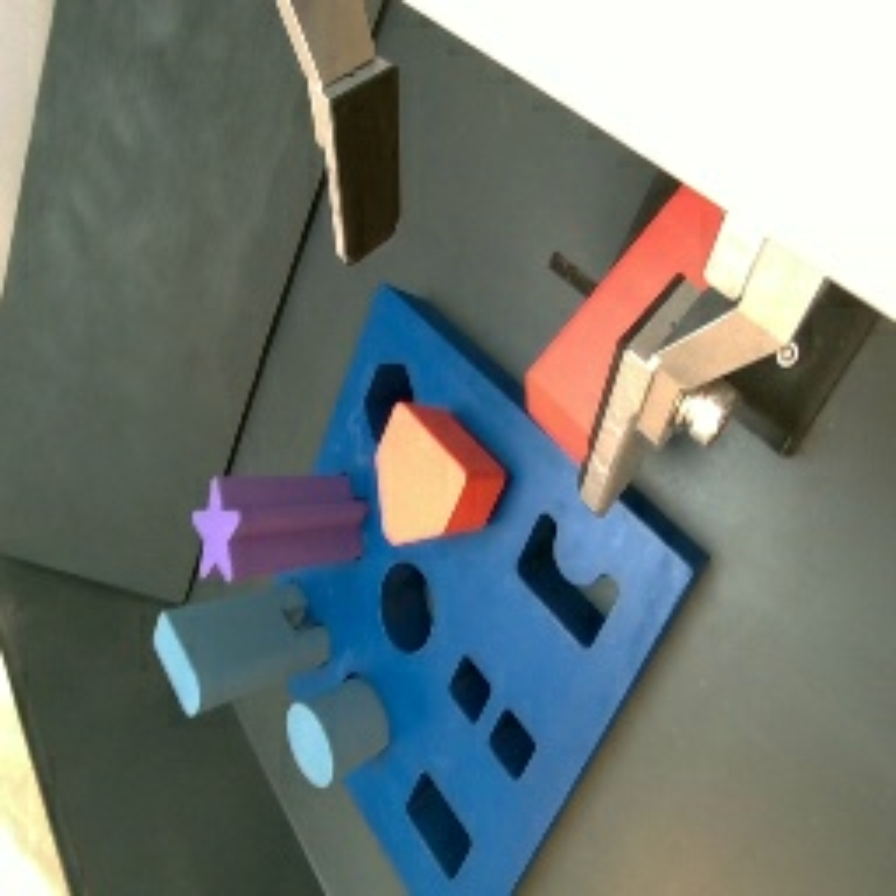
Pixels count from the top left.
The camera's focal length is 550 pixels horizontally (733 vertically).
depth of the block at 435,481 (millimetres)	273
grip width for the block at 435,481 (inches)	2.4
